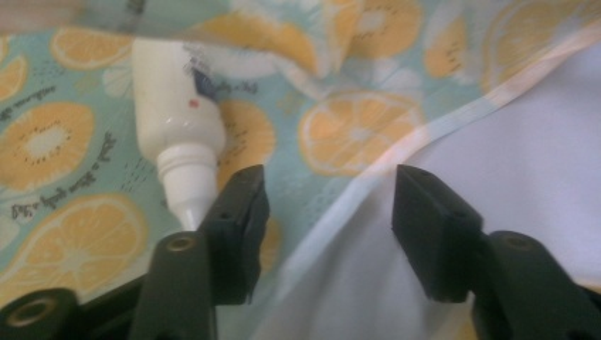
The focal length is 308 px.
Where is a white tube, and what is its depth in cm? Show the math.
Pixel: (173, 124)
Endpoints: (138, 137), (224, 130)
Apparent span = sqrt((224 - 138)**2 + (137 - 130)**2) = 86 px
Actual span ~ 3.0 cm
Depth = focal length * actual span / apparent span = 308 * 3.0 / 86 = 10.7 cm
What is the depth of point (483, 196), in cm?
11.5
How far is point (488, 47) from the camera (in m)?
0.138
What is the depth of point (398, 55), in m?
0.141
